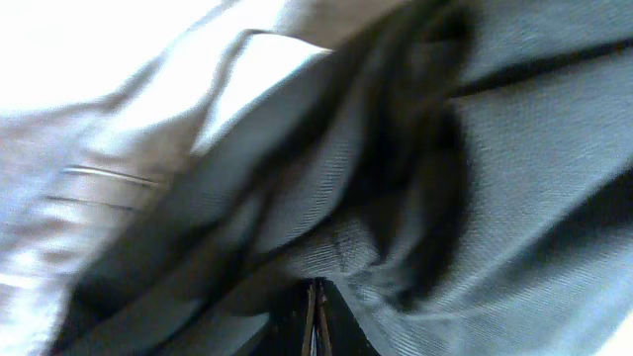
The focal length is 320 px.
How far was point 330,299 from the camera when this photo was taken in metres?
0.08

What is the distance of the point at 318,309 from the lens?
7.4 centimetres

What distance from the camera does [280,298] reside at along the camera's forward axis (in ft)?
0.31

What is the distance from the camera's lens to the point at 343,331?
0.204 feet

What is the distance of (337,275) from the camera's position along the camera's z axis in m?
0.09
